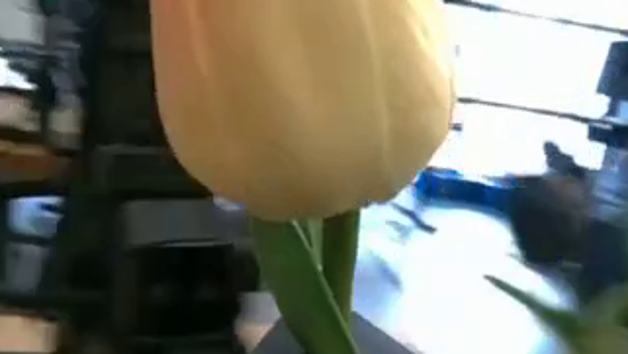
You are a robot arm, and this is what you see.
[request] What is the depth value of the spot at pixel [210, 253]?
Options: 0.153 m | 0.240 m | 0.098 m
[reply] 0.240 m
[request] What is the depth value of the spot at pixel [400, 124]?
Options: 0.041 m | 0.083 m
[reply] 0.083 m
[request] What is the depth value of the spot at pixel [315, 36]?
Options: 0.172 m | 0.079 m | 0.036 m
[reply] 0.079 m
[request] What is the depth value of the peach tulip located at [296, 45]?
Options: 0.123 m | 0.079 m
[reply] 0.079 m
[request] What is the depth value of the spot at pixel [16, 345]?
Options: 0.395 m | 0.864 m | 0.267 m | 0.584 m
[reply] 0.584 m
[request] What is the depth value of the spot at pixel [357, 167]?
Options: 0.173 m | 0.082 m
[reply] 0.082 m
